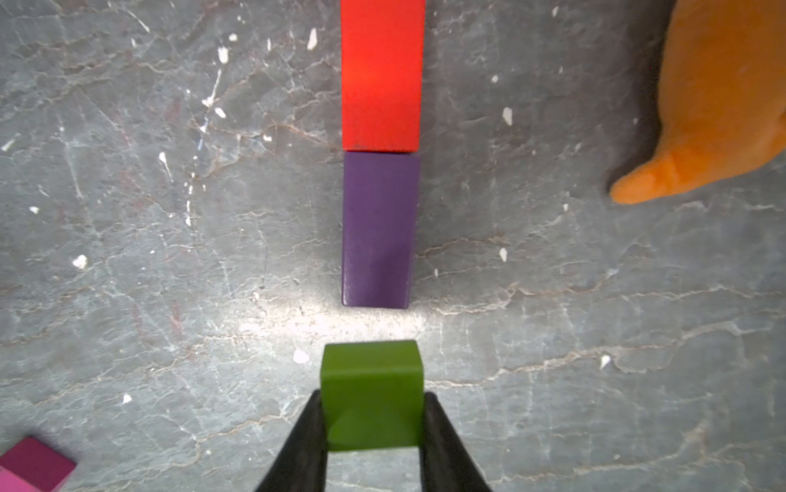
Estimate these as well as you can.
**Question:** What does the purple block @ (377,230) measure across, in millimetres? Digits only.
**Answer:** 30

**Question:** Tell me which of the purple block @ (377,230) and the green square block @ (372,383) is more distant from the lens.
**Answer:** purple block

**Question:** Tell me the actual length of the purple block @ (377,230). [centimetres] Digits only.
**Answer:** 6.0

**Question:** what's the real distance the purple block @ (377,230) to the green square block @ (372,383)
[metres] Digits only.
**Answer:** 0.054

